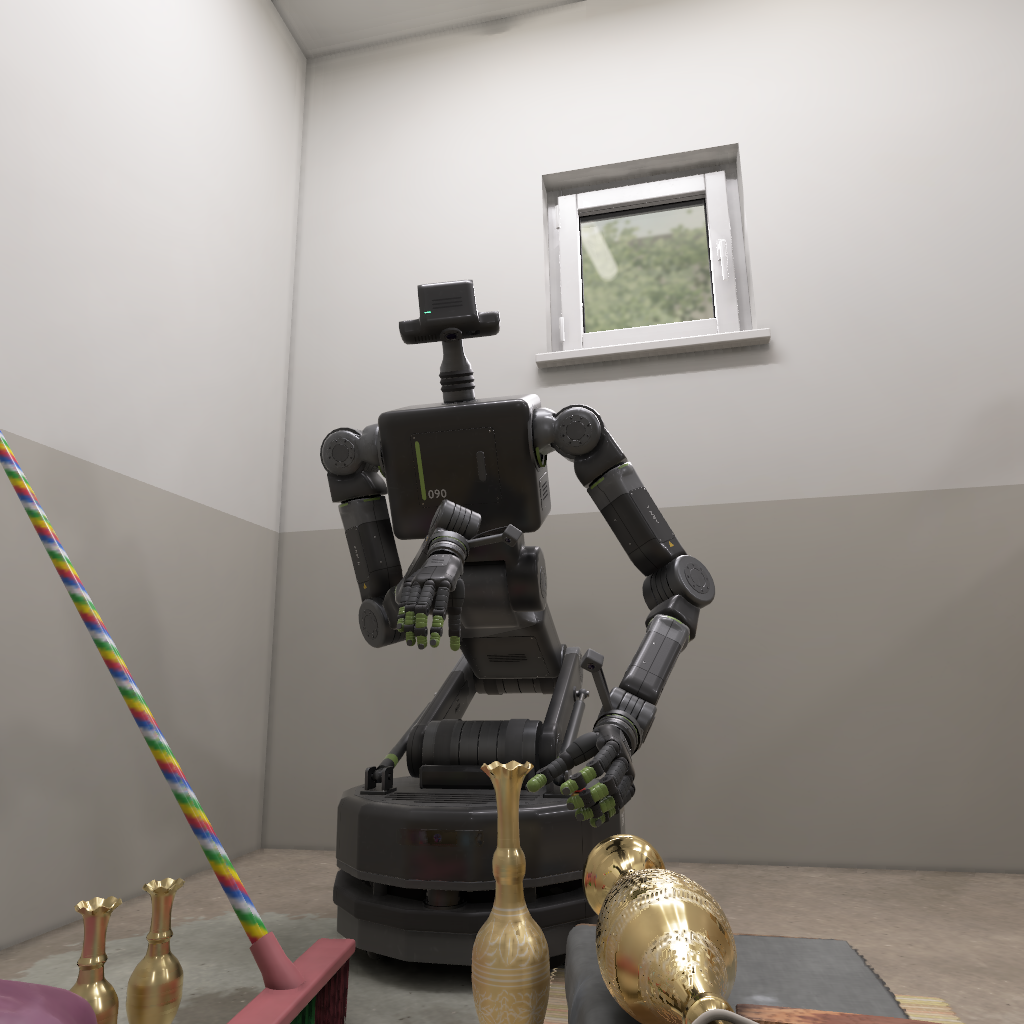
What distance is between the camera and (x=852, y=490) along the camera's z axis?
75.46 inches

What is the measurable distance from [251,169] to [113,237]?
2.426ft

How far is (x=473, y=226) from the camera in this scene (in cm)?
234.9

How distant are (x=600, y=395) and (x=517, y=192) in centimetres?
75.3

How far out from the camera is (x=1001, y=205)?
199.6cm

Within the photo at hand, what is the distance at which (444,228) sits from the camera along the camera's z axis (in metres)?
2.372

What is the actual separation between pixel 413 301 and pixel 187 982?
6.084 ft

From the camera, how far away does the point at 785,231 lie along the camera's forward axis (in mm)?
2115

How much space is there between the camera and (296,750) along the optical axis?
2.091 m

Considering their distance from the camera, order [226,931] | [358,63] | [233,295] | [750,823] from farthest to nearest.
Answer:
[358,63] > [233,295] > [750,823] > [226,931]

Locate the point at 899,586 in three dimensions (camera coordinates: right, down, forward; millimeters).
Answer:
(971, 187, 1841)

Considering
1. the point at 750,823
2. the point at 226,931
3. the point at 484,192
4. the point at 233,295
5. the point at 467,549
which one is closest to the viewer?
the point at 467,549

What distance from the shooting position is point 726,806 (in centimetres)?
181.7

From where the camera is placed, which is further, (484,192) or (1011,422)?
(484,192)

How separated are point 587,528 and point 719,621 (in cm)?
42.9

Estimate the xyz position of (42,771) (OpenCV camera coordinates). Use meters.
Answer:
(-0.878, 0.485, 1.374)

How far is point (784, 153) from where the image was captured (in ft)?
7.118

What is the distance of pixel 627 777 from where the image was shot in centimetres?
87.0

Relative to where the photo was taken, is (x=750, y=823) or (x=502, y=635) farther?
(x=750, y=823)

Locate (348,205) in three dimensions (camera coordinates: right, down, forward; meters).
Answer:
(-0.551, -1.033, 2.476)

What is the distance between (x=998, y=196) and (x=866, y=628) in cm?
124.4

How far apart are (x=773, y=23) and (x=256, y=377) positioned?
1927mm

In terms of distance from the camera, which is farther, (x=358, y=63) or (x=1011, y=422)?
(x=358, y=63)
